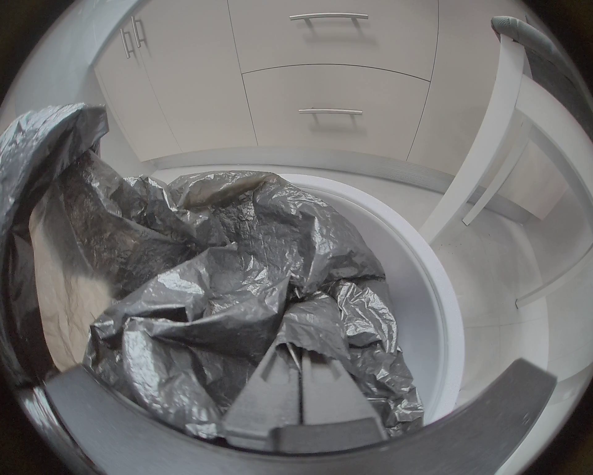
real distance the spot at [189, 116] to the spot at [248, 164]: 29.2 centimeters
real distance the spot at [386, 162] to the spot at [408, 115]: 17.6 centimeters
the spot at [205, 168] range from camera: 64.4 centimeters
